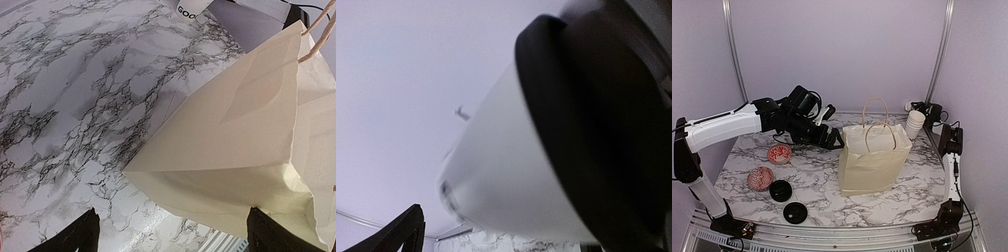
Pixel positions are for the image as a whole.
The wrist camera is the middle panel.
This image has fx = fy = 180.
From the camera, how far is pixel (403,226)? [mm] About 69 mm from the camera.
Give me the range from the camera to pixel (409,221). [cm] I'd estimate 7.6 cm.
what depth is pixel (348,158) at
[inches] It's 6.9 in away.
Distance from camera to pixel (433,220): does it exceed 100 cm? Nope
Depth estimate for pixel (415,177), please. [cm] 20.8 cm from the camera.
